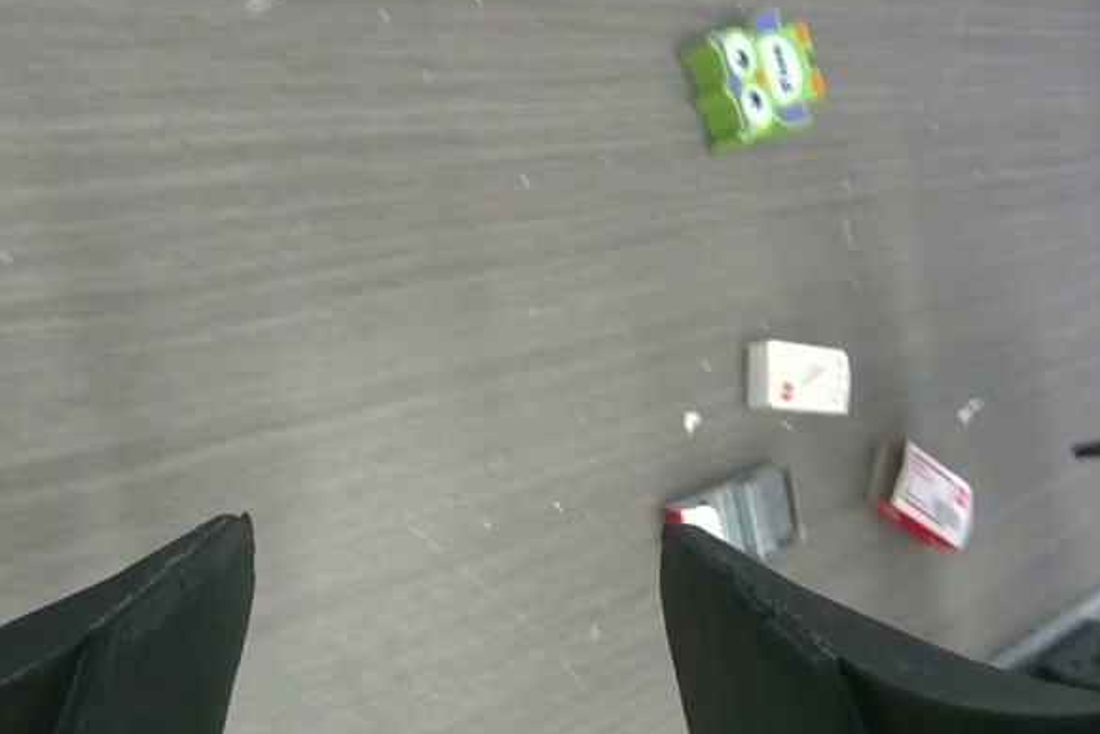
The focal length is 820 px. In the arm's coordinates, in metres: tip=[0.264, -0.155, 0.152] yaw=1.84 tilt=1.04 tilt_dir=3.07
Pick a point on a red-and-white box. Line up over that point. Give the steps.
Red-and-white box: at (922, 499)
Where the gripper would land: (247, 520)
Gap right in the image ≈ 0.352 m
Gap up in the image ≈ 0.007 m
Image right, in the arm's axes = (cos(yaw), sin(yaw)) = (cos(1.84), sin(1.84)) = (-0.266, 0.964)
Image up, in the arm's axes = (-sin(yaw), cos(yaw)) = (-0.964, -0.266)
Move = gap right × image right + gap up × image up = 0.352 × (-0.266, 0.964) + 0.007 × (-0.964, -0.266) = (-0.100, 0.337) m
New position = tip + move = (0.264, -0.155) + (-0.100, 0.337) = (0.164, 0.182) m
Distance to move = √((-0.100)² + 0.337²) = 0.352 m
Lined up before moving (within 0.02 m)? 0.352 ≥ 0.02, so no
